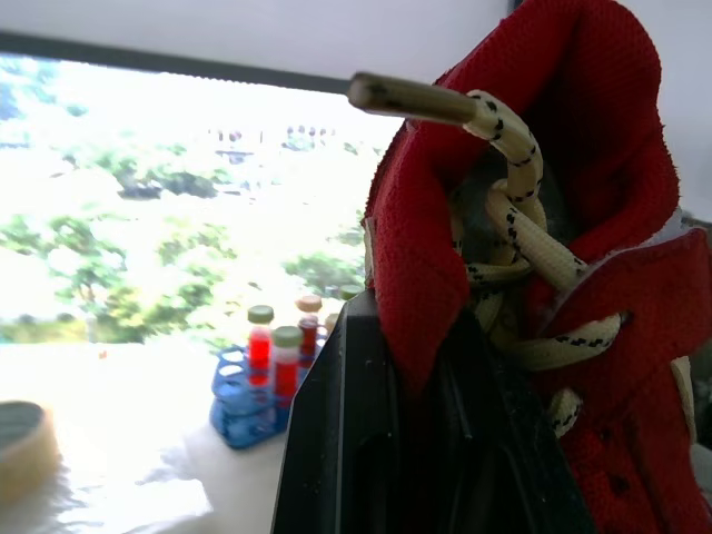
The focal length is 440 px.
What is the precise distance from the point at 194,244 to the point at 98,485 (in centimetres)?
45.9

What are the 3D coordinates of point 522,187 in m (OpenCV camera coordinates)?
(0.029, -0.013, 0.077)

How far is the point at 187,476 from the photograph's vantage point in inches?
17.11

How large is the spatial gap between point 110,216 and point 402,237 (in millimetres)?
781

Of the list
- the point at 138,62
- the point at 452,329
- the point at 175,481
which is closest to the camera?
the point at 452,329

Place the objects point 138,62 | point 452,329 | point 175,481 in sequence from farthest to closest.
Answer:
point 138,62 > point 175,481 > point 452,329

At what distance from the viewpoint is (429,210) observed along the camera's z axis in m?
0.069

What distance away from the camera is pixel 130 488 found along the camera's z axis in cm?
41.2

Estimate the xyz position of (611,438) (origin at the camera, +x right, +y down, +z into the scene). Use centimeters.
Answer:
(4.7, 3.3, 8.0)

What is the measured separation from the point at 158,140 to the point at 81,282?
26.9cm

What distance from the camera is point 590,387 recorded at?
0.250 feet

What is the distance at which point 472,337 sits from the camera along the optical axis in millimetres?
70

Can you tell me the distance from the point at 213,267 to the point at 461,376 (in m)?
0.809

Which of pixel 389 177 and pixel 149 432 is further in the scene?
pixel 149 432

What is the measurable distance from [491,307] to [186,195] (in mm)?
772

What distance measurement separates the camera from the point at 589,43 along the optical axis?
3.02 inches

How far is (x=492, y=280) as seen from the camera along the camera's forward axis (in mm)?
79

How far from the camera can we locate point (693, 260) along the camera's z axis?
2.88 inches

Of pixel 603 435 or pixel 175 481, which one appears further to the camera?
pixel 175 481

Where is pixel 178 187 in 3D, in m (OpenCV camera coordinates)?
(-0.310, -0.132, 0.760)

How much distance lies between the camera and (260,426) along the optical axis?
0.510 meters

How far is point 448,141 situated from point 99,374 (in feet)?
2.164

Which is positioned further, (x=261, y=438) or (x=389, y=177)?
(x=261, y=438)
